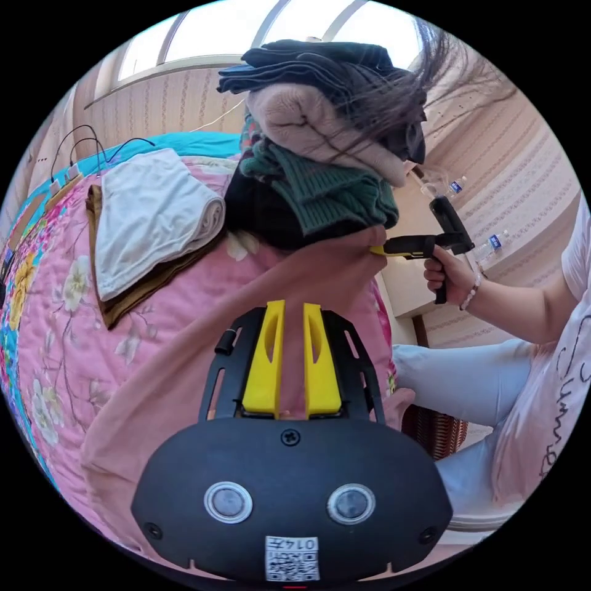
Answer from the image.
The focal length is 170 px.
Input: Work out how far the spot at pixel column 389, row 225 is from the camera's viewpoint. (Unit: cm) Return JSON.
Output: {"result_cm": 28.2}
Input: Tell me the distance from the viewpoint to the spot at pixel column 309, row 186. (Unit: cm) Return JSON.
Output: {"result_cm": 18.2}
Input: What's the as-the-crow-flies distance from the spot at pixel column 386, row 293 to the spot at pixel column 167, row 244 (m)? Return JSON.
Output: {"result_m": 1.351}
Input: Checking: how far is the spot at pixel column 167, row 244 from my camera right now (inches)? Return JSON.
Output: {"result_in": 7.7}
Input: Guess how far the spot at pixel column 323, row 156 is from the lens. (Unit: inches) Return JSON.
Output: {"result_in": 6.7}
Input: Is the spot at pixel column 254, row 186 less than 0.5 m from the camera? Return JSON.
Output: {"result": true}
